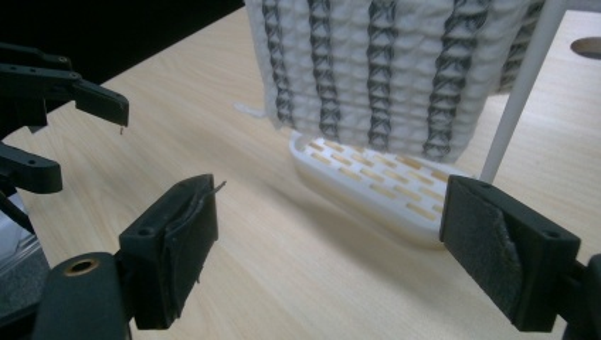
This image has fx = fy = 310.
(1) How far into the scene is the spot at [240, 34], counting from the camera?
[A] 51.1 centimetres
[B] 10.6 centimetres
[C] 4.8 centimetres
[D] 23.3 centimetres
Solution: A
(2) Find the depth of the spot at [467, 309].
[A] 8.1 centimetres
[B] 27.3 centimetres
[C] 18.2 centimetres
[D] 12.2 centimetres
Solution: C
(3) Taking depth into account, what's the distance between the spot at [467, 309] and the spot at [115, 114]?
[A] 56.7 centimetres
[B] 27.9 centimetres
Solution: B
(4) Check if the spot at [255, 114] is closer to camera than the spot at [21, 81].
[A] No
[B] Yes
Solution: A
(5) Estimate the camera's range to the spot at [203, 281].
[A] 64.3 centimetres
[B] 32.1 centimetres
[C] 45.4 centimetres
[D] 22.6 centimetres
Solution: D
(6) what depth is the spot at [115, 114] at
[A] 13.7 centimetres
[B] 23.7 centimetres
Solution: B
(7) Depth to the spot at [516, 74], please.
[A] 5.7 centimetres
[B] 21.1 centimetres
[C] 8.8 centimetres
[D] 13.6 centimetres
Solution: D
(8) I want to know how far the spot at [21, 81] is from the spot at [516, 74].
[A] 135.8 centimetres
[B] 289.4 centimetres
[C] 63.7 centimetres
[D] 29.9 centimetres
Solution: D
